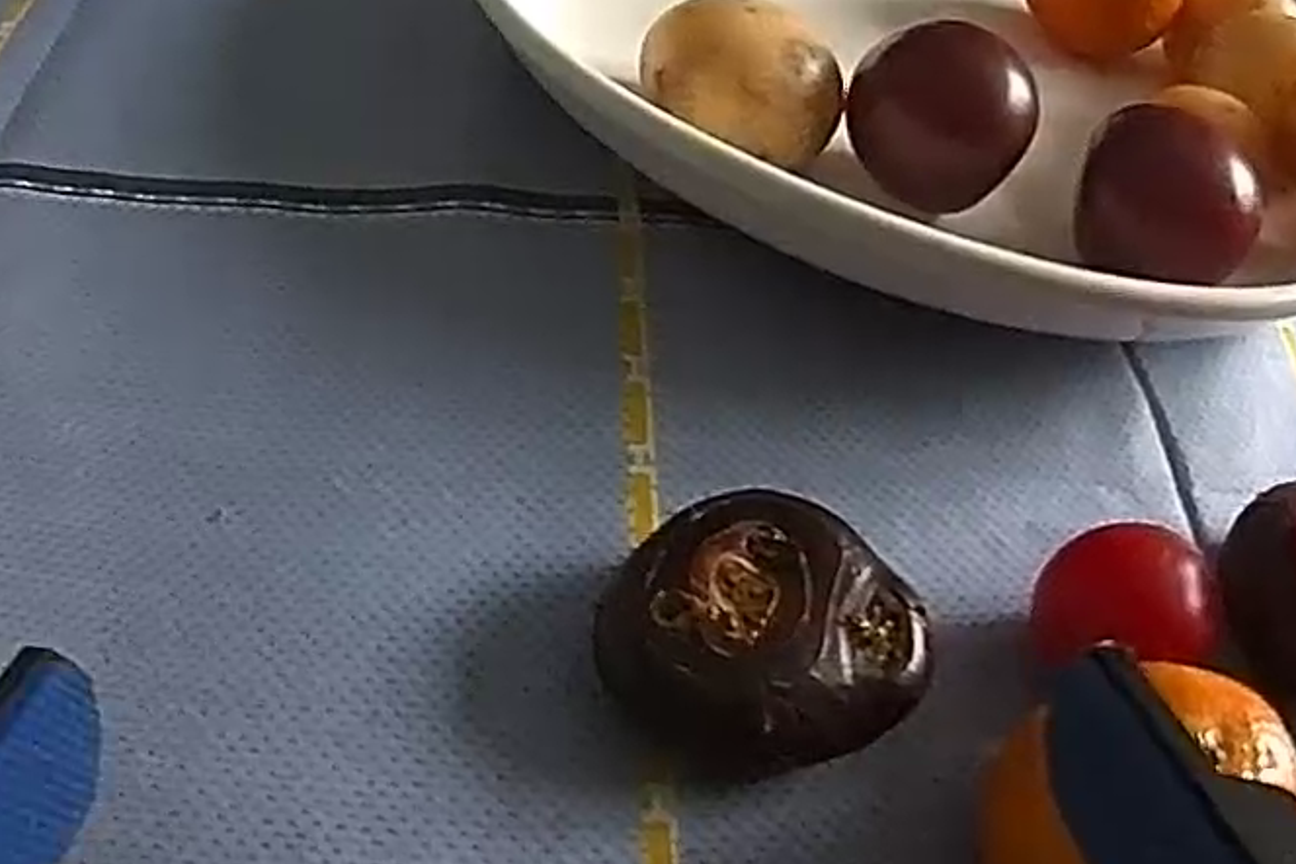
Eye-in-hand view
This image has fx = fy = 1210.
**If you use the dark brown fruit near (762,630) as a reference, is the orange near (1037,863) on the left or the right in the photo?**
right

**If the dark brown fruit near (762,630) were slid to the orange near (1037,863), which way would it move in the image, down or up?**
down

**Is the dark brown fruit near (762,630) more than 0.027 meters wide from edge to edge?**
yes

